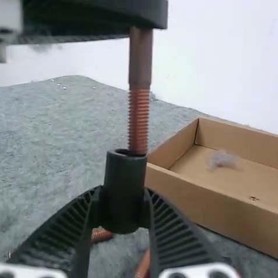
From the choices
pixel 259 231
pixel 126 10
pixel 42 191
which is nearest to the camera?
pixel 126 10

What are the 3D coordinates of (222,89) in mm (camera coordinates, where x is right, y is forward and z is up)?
(141, 443, 84)

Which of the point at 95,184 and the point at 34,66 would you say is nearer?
the point at 95,184

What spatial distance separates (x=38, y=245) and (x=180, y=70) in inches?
17.57

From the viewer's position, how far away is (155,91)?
0.535 m

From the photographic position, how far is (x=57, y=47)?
70.0cm

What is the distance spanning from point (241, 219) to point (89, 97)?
401 mm

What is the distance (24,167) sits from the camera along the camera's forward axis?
28.9cm

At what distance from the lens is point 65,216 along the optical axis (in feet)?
0.311

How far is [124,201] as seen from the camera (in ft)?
0.362

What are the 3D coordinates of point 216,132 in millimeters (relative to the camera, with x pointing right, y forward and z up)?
(98, 332, 8)

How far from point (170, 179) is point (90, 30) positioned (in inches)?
5.67

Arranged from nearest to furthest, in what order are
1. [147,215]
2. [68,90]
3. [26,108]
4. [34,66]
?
[147,215] → [26,108] → [68,90] → [34,66]

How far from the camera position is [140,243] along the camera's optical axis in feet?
0.678

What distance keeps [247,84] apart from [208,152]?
149mm

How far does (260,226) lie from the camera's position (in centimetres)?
18.8

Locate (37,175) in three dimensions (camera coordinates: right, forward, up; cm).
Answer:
(-10.7, 27.5, -3.9)

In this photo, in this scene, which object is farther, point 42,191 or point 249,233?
point 42,191

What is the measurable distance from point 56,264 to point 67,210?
26 mm

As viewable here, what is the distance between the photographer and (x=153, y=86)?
0.536 metres

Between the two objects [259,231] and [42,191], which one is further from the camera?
[42,191]

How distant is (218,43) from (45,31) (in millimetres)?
384

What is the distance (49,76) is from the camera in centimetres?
76.9
